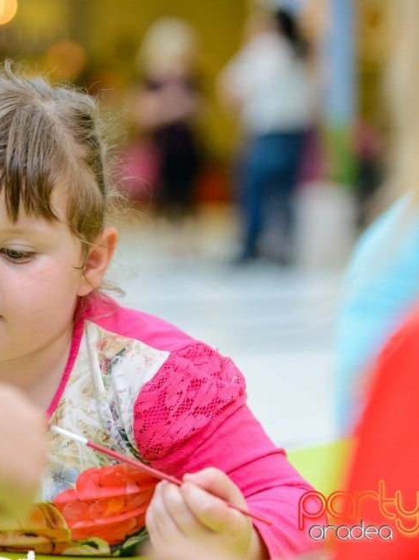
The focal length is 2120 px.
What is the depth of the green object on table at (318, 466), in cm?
372.0
